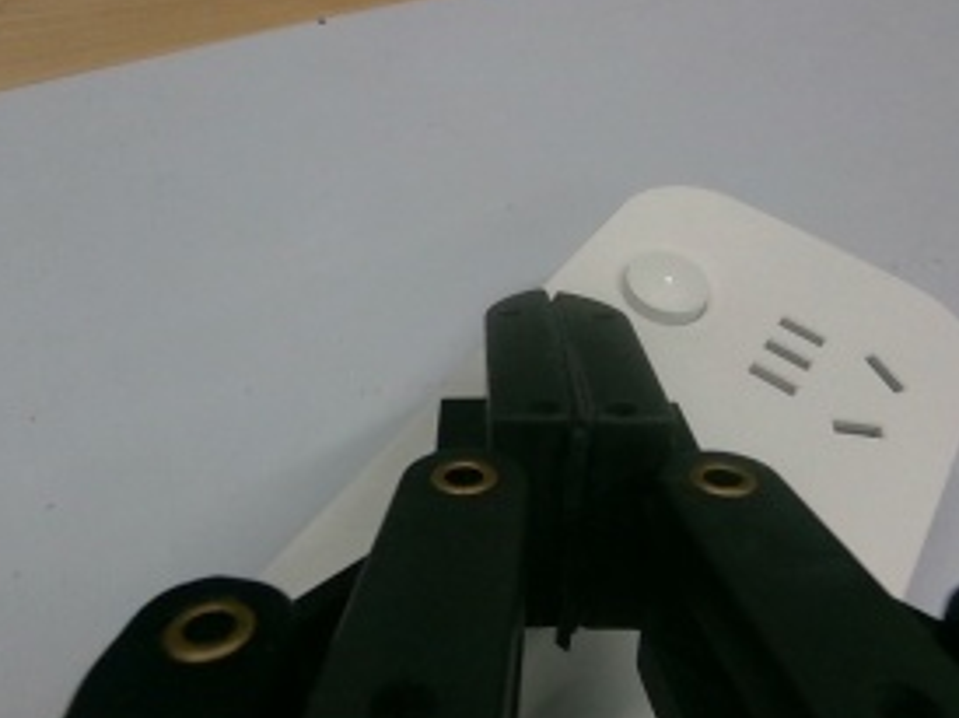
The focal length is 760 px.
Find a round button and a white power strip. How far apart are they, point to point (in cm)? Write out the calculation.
Round button: pixel (666, 285), depth: about 12.7 cm
White power strip: pixel (876, 436), depth: about 11.7 cm
Gap across the image: about 3.9 cm
Depth gap = 12.7 - 11.7 = 1.0 cm
Distance = sqrt(gap across the image^2 + depth gap^2) = sqrt(3.9^2 + 1.0^2) = 4.0 cm
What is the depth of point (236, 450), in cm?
13.9
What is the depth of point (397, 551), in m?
0.065
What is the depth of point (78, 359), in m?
0.148
